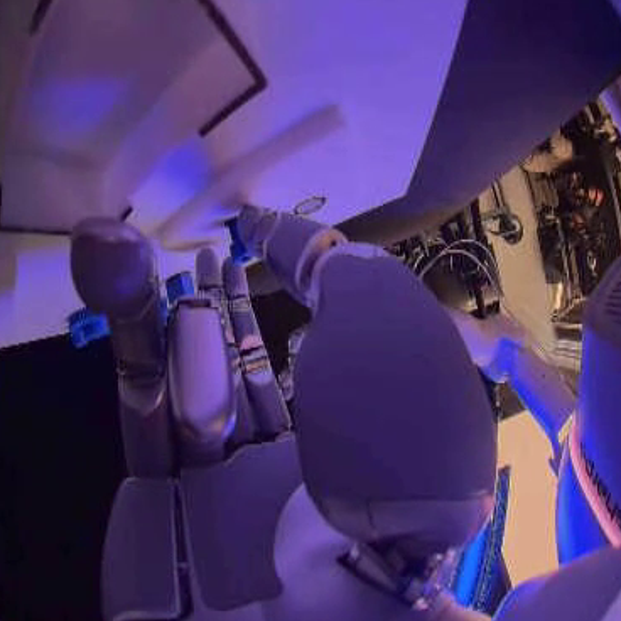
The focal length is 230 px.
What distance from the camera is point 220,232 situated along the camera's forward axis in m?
0.132

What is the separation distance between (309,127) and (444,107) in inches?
3.02

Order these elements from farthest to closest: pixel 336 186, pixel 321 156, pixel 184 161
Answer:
pixel 336 186
pixel 321 156
pixel 184 161

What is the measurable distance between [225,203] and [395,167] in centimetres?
11.6

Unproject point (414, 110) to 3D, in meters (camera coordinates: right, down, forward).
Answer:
(0.049, -0.073, 0.085)

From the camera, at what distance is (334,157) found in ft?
0.346

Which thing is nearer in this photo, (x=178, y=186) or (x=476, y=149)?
(x=178, y=186)

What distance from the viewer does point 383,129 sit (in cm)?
9.4

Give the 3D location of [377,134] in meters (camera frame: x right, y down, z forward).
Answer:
(0.033, -0.068, 0.096)

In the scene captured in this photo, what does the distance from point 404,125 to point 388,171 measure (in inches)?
2.10

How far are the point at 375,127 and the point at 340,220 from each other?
0.437 ft

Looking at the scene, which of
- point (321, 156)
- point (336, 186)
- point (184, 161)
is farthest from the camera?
point (336, 186)

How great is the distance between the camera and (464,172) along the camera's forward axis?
0.203 metres

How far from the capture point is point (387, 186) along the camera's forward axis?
0.581 feet

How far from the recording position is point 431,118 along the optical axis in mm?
96

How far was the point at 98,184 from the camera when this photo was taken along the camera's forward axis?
4.5cm

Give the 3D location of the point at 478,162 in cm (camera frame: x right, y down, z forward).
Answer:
(17.5, -12.0, 18.3)

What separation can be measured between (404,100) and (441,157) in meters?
0.107

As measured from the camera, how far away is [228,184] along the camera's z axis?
3.62 inches

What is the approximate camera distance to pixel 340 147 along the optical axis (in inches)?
3.86

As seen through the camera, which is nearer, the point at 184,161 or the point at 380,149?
the point at 184,161

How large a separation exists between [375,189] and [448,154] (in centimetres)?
6.6
